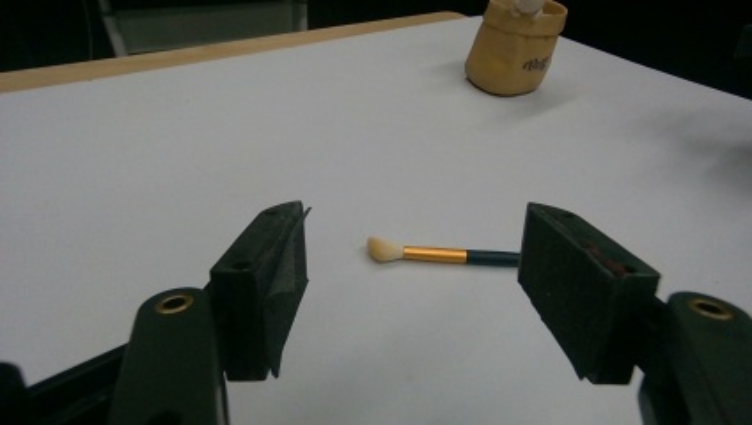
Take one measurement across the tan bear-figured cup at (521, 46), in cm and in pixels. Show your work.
Real span ≈ 7.6 cm
Opposite edges: (480, 30), (551, 58)
Apparent span = sqrt((551 - 480)^2 + (58 - 30)^2) = 76 px
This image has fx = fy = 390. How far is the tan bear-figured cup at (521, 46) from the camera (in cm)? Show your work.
Depth = focal length * real span / apparent span = 390 * 7.6 / 76 = 39.0 cm
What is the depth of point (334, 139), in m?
0.305
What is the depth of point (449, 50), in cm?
48.8
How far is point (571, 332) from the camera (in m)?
0.081
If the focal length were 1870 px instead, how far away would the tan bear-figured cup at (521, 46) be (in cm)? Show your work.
Depth = focal length * real span / apparent span = 1870 * 7.6 / 76 = 187.0 cm
